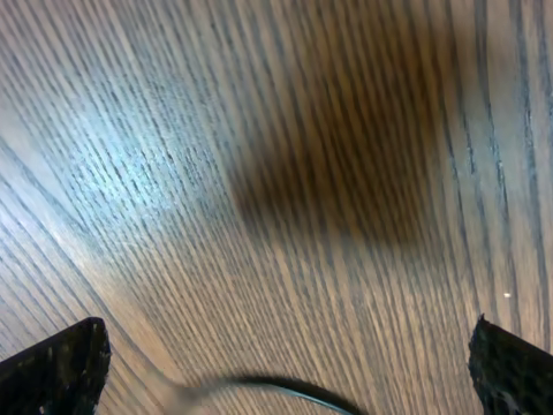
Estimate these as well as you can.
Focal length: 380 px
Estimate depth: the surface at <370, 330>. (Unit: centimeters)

14.3 cm.

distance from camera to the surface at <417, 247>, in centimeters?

12.4 cm.

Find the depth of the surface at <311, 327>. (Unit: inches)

5.8 in.

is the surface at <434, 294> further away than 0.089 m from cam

Yes.

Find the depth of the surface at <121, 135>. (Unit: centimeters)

12.2 cm.

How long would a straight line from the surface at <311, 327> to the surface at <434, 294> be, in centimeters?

4.8 cm.

